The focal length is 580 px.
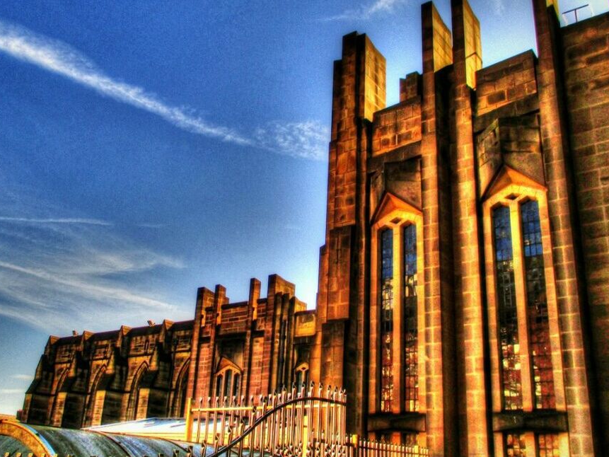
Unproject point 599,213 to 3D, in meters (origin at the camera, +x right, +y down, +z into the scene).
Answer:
(6.28, -0.32, 12.53)

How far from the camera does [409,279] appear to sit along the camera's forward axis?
50.3ft

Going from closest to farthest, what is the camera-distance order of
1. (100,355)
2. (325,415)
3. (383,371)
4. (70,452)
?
(70,452)
(325,415)
(383,371)
(100,355)

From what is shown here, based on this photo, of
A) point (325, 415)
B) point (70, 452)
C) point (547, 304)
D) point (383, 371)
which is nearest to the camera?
point (70, 452)

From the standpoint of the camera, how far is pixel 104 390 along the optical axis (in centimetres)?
3534

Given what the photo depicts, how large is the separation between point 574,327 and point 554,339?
59cm

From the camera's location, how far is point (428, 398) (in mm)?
13216

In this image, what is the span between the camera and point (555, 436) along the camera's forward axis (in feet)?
38.3

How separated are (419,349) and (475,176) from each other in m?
4.53

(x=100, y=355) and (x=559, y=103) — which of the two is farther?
(x=100, y=355)

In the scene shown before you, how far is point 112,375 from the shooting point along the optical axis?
36146mm

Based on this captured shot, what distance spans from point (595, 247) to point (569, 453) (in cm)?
422

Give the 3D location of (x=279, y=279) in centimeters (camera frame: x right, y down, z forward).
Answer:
(-127, 256, 2899)

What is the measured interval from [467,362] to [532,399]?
160 centimetres

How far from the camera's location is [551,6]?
571 inches

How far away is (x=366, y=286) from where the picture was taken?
15910 millimetres

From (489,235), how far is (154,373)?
1000 inches

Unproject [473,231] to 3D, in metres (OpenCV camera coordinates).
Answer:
(4.09, 0.08, 14.18)

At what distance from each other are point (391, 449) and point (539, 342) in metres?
4.20

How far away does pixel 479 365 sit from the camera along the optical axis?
13.0 m

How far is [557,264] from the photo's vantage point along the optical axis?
1235 cm

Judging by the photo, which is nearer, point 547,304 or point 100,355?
point 547,304

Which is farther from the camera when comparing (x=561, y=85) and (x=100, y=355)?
(x=100, y=355)
